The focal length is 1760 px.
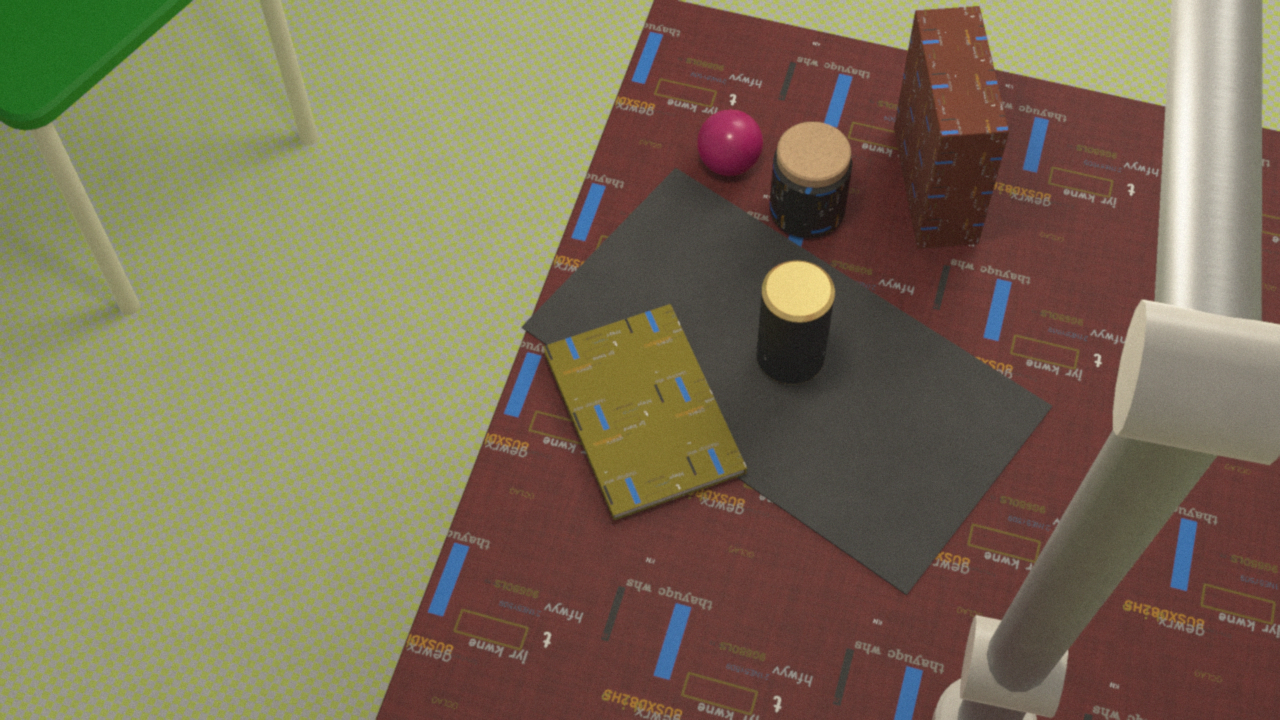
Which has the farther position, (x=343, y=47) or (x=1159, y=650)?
(x=343, y=47)

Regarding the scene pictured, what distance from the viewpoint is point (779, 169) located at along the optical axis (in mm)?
1706

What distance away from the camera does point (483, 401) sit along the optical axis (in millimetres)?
2451

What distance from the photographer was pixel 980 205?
170.1 cm

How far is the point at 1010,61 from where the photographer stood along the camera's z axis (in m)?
2.75

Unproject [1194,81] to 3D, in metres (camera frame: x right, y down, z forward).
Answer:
(0.293, -0.147, 0.928)

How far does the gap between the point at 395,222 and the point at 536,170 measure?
0.743 feet

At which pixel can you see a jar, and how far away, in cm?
(810, 180), 168.1 cm

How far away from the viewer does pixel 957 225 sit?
172.8 centimetres

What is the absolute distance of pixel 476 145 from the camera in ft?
8.78

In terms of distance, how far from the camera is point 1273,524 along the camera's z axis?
160.2cm

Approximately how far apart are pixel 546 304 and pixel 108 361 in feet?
3.32

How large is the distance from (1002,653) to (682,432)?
1.480 feet

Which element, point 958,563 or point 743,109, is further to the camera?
point 743,109

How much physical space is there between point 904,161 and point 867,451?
32.8cm

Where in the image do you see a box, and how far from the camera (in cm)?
[949,126], 160.6 cm

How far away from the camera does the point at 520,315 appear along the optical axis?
252.1 cm

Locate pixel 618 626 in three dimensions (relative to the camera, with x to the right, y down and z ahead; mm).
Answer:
(-19, 236, 1560)

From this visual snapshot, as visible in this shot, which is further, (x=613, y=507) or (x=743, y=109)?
(x=743, y=109)
